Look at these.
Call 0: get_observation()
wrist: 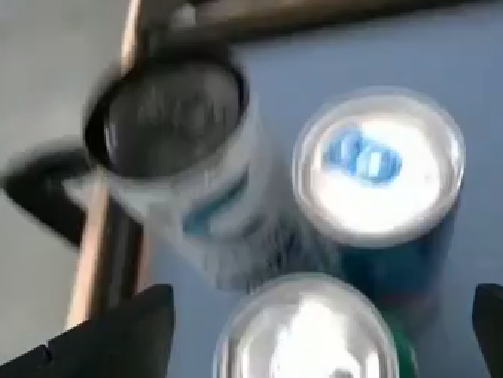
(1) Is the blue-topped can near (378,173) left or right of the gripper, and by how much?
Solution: 2 centimeters right
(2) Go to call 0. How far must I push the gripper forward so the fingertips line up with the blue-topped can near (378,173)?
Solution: 4 centimeters
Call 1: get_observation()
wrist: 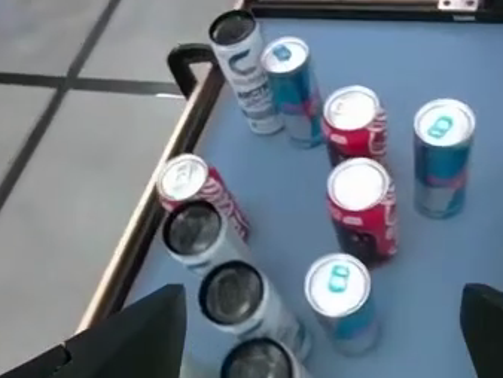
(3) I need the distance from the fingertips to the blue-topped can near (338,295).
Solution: 27 centimeters
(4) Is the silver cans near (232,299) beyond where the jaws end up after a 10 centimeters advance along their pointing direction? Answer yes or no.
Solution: Yes
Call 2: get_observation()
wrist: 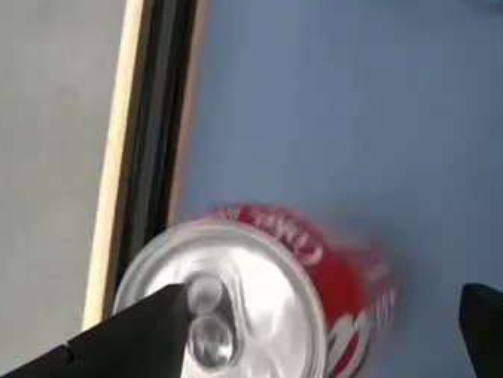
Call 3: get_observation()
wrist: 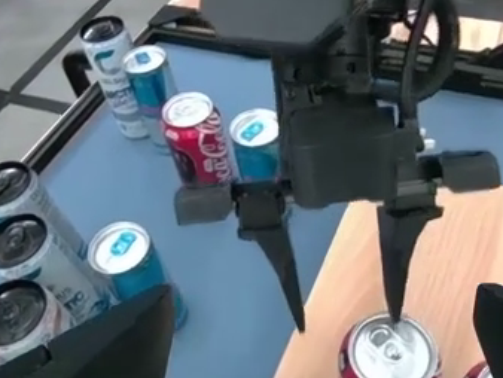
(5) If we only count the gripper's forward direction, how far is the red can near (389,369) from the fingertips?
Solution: 14 centimeters
